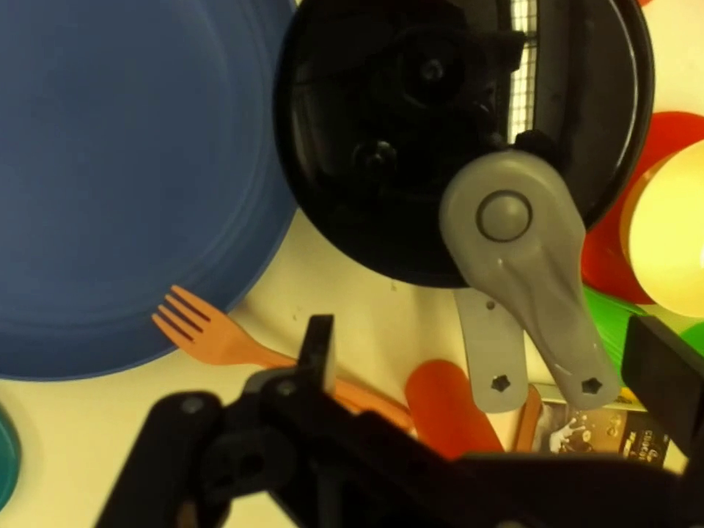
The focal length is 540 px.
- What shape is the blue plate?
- The blue plate is round.
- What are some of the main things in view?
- Blue plate, fork, glossy black round object, grey-handled tool
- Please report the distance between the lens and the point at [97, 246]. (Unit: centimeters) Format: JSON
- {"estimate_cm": 26.5}
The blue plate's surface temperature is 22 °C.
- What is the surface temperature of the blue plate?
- The blue plate's surface temperature is 22 °C.
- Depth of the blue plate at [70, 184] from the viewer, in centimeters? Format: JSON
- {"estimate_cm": 25.6}
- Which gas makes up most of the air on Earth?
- Nitrogen
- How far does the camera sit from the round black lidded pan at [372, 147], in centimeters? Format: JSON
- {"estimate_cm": 16.8}
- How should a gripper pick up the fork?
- Grip it gently by the handle and lift it slowly so that it doesn't slip.
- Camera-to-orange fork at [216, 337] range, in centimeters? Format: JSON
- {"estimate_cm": 24.0}
